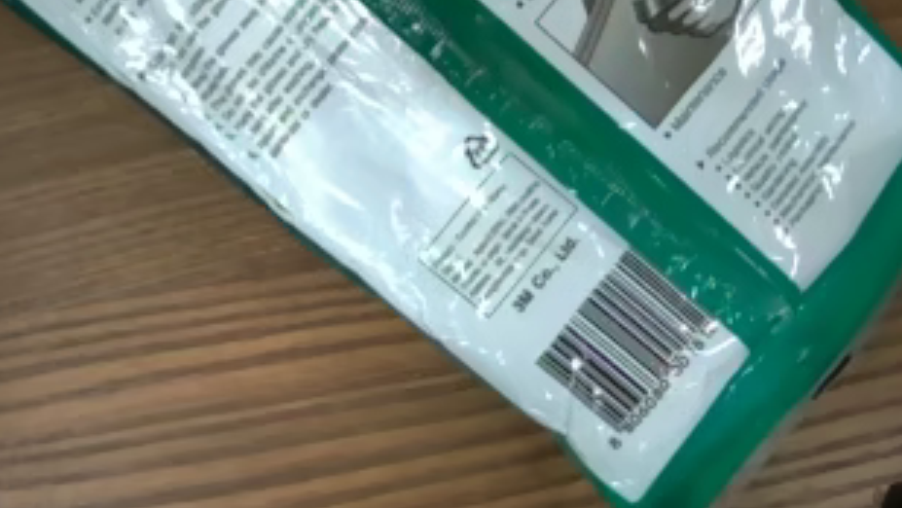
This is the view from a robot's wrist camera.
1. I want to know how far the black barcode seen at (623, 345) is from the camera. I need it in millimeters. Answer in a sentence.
The distance between the lens and the black barcode seen at (623, 345) is 231 millimeters.
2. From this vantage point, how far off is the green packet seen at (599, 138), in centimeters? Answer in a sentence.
The camera is separated from the green packet seen at (599, 138) by 22.4 centimeters.
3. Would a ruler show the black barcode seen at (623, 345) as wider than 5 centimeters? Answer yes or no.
no
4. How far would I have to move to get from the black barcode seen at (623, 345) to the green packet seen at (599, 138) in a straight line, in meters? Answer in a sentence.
The estimated distance from the green packet seen at (599, 138) to the black barcode seen at (623, 345) is 0.051 meters.
